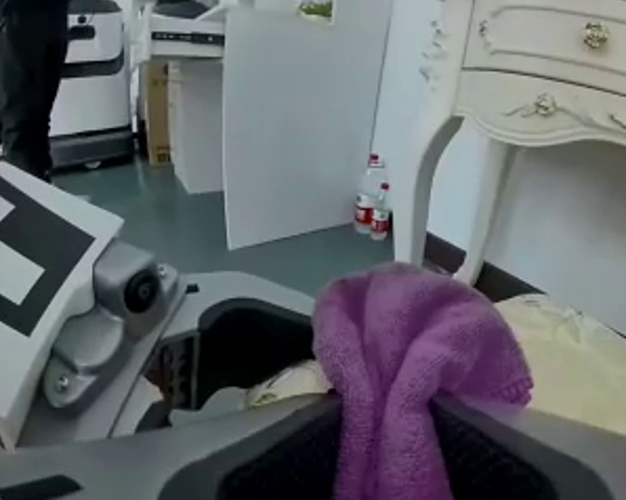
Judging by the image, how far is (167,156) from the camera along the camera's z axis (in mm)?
2025

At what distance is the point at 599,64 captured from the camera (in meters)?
0.240

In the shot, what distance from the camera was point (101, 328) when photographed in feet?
0.387

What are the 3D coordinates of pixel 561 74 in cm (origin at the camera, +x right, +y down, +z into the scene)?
(29.7, -22.1, 28.0)

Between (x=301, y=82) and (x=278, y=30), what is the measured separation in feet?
0.592

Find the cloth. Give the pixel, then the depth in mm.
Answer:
[393,452], 96 mm

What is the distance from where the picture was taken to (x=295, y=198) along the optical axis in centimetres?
115.6

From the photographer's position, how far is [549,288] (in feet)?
2.397

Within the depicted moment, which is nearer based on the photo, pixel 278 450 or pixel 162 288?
pixel 278 450

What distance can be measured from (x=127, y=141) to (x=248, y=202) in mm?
1527

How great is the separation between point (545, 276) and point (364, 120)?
83.8cm

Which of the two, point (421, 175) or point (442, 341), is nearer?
point (442, 341)

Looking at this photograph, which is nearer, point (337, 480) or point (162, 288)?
point (337, 480)

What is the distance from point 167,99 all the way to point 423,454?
222.1cm

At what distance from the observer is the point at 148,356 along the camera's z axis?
132 mm

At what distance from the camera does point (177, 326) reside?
0.150 meters

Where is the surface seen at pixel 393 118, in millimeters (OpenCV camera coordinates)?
(285, -487, 1082)

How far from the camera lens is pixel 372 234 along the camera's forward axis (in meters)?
1.255
